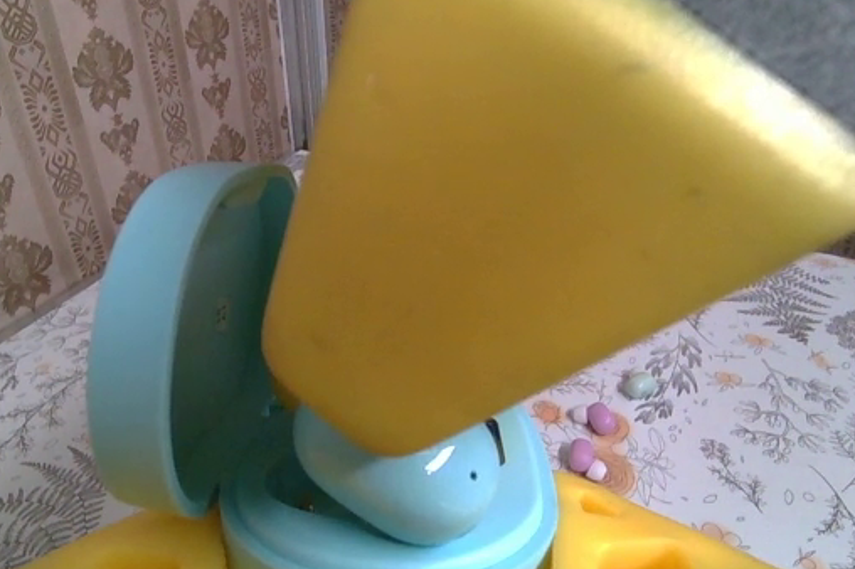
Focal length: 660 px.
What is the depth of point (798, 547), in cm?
34.9
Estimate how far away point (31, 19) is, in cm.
51.8
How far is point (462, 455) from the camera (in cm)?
6.2
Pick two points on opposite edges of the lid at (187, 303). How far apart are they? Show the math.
Physical span ≈ 3.5 cm
Endpoints: (166, 508), (203, 163)
Span in the image = √((203 - 166)² + (508 - 163)²) = 347 px
